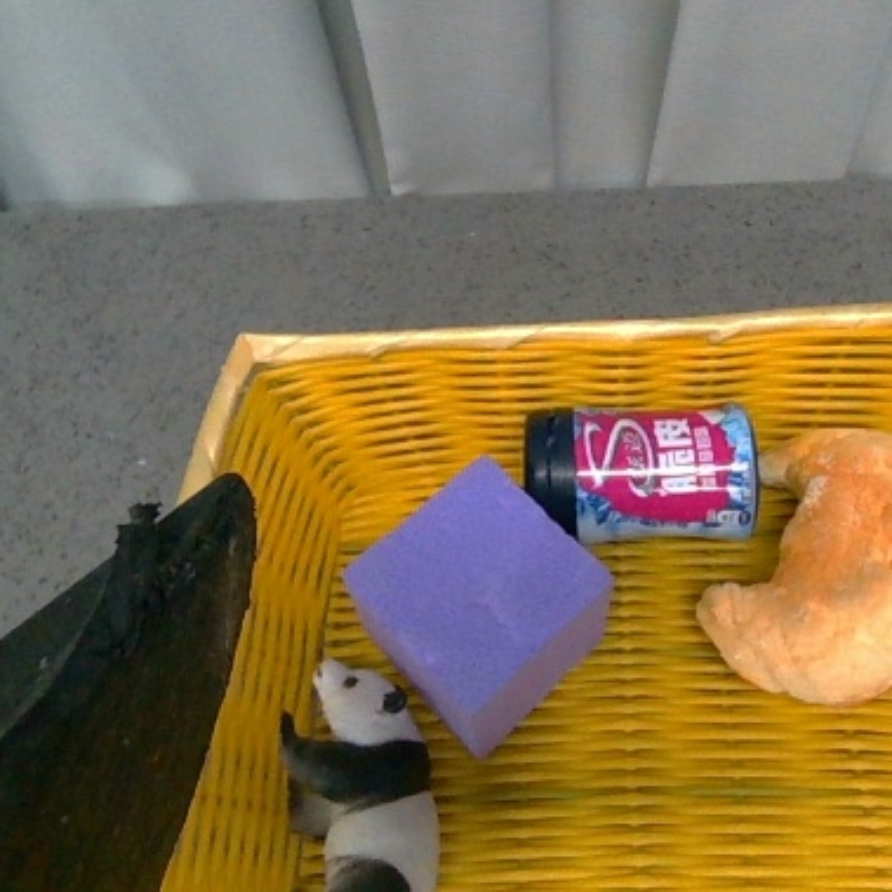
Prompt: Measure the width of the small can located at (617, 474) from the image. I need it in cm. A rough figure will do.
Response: It's about 4 cm across.

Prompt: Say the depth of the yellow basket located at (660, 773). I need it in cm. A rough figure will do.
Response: The depth is 30 cm.

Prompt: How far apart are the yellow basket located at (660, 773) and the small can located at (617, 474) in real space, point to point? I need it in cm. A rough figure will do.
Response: Estimated: 10 cm.

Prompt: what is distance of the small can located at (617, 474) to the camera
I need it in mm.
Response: Roughly 307 mm from the viewpoint.

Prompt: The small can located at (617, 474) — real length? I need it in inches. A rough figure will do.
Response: I'd guess 3 in.

